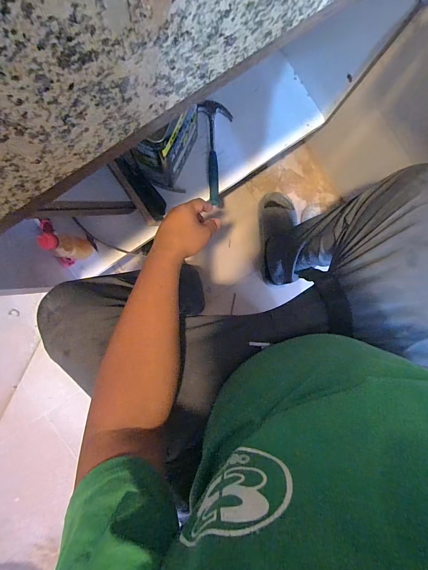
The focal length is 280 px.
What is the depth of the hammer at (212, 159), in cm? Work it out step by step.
Edge pixels: (206, 99), (221, 208)
True size across the line of sight ~ 27.2 cm
Size in pixels = sqrt((221 - 206)**2 + (208 - 99)**2) = 110 px
Distance from the camera = focal length * true size / size in pixels = 280 * 27.2 / 110 = 69.2 cm
